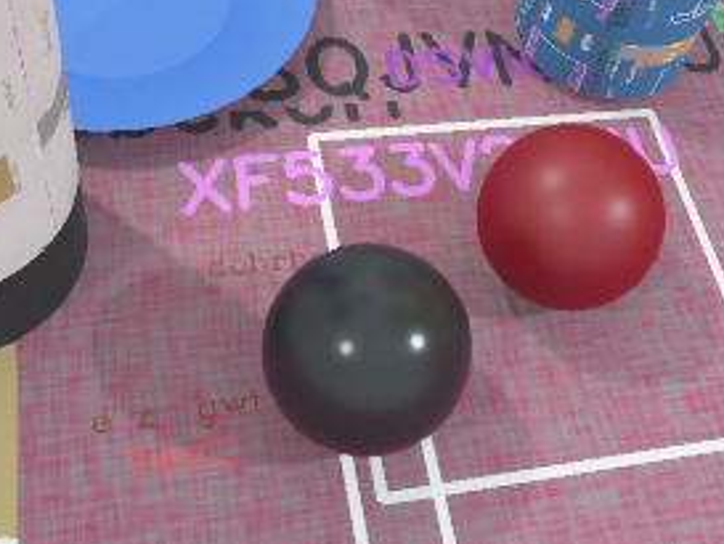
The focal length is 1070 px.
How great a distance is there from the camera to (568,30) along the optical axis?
42.3 cm

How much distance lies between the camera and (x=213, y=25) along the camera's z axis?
1.450ft

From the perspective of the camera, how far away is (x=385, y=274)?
320 mm

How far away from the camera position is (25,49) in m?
0.27

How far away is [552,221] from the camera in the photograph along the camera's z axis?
0.35 m

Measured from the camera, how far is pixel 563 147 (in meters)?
0.35
